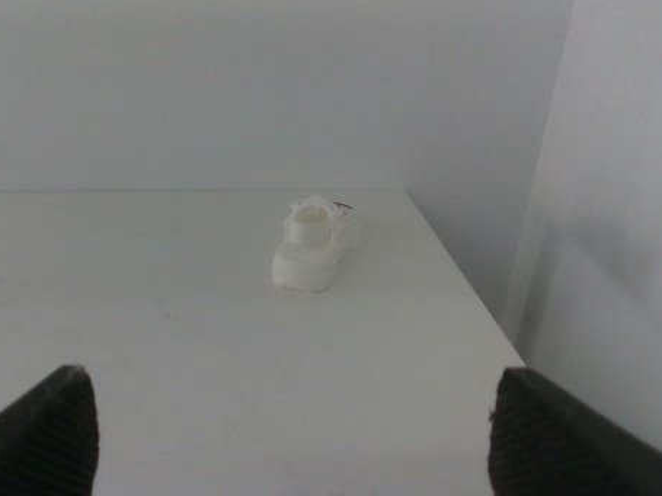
[request] Side offset from my fingertips to the shoe at (323, 229)?
[reply] 1.5 in to the right, more or less.
[request] How far must I push the gripper forward so the fingertips line up with the shoe at (323, 229)?
[reply] 14.4 in from the fingertips.
